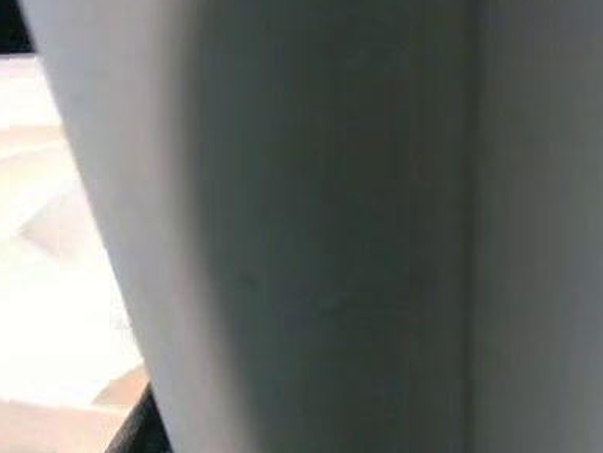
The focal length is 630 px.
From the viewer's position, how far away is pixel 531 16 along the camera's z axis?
0.158ft

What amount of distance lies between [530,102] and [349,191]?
16 mm

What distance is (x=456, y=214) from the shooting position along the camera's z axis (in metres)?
0.049

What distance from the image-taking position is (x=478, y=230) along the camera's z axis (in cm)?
5.0

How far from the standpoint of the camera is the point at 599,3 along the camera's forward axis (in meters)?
0.068

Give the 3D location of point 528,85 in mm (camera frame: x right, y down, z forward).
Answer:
(18, -11, 49)

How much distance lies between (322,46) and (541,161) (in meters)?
0.021

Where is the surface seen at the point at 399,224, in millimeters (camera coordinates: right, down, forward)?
(8, 0, 49)

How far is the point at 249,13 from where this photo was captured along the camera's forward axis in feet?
0.145

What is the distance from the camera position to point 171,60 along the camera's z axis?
0.157 ft

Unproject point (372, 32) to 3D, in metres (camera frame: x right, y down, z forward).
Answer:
(0.005, -0.013, 0.044)

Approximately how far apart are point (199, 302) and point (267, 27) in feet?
0.078

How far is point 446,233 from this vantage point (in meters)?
0.049

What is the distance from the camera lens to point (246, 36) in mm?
45

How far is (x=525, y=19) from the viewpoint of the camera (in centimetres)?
4.8

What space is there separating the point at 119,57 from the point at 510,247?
35mm
